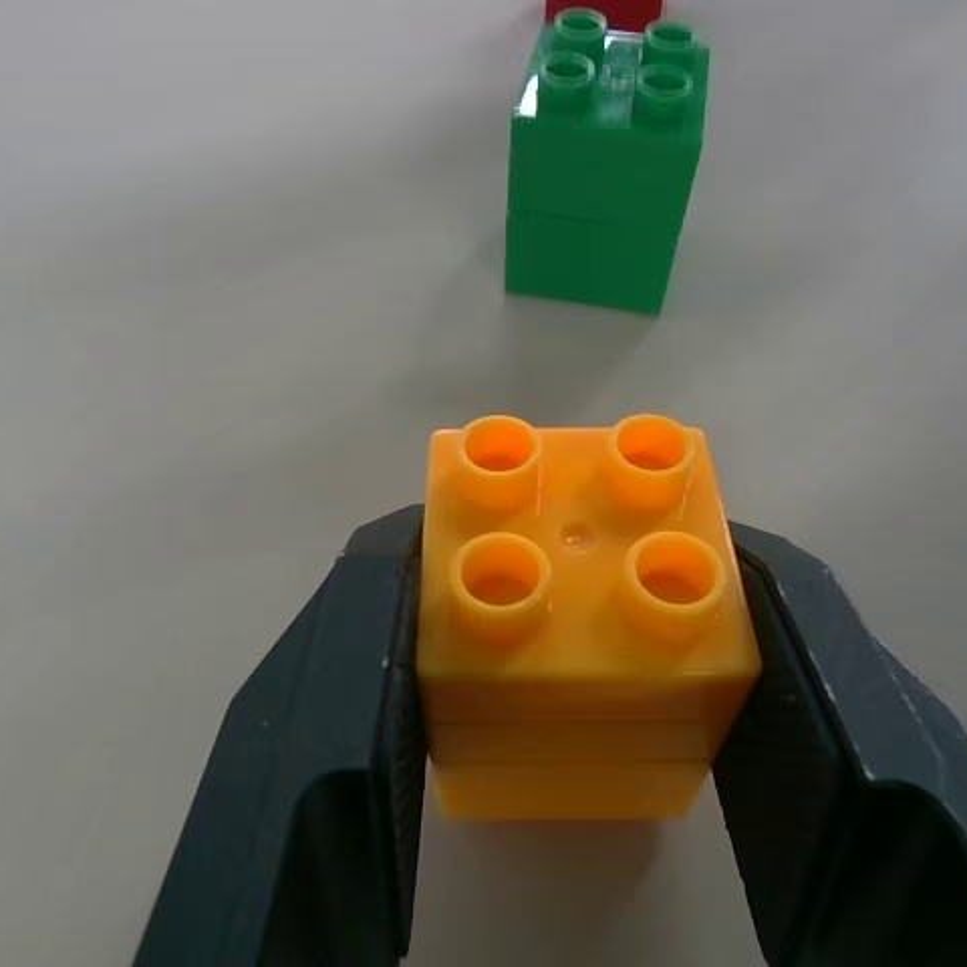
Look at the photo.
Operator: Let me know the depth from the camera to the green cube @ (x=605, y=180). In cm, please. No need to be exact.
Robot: About 14 centimetres
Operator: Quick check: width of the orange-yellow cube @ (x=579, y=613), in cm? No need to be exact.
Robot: About 3 centimetres
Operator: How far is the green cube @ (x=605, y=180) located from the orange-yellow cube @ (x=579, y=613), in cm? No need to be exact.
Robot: About 10 centimetres
